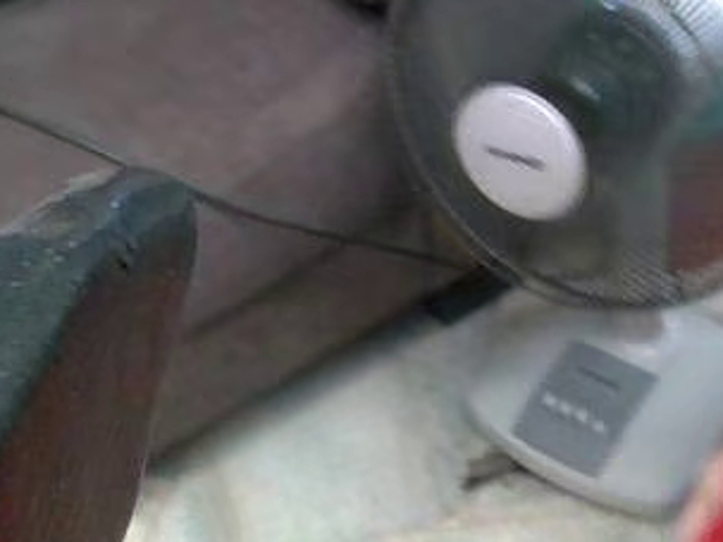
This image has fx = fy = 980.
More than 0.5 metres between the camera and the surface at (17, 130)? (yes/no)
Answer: yes
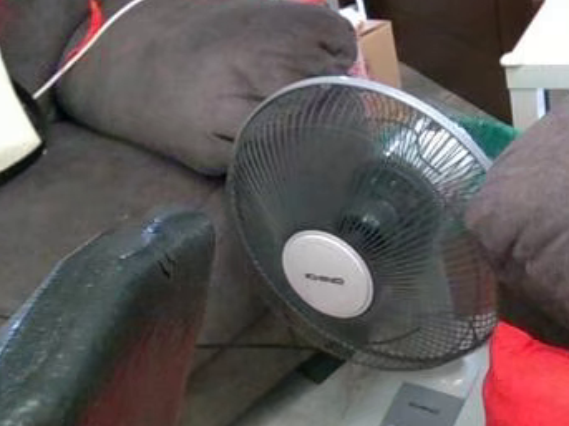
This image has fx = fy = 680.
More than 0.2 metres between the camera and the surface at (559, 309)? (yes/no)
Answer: yes
